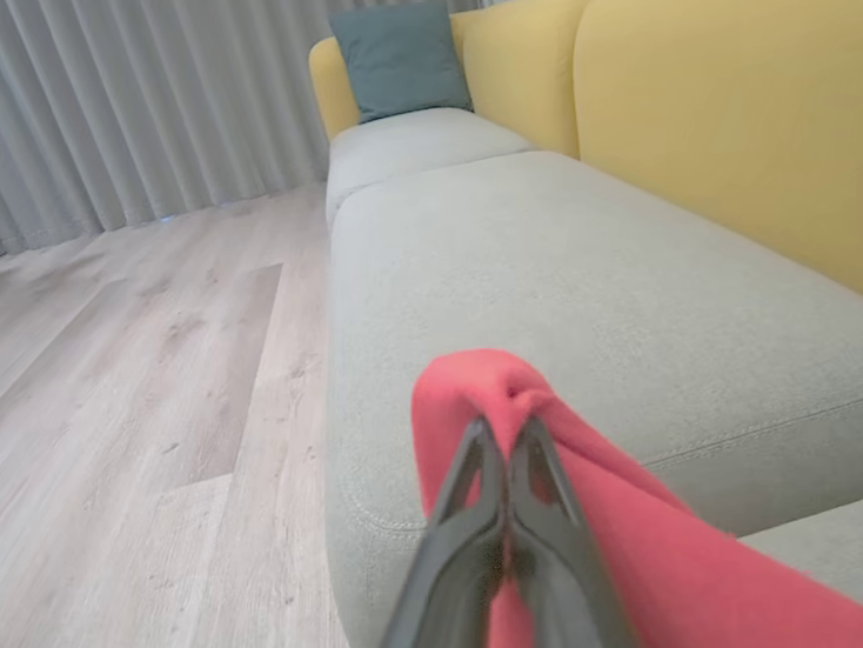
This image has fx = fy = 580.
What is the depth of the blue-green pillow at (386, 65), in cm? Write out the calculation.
True size ~ 42.8 cm
Edges: (349, 75), (454, 48)
Apparent size = sqrt((454 - 349)**2 + (75 - 48)**2) = 108 px
Distance = focal length * true size / apparent size = 580 * 42.8 / 108 = 229.9 cm
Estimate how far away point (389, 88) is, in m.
2.215
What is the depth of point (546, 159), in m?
1.214
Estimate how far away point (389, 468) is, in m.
0.447
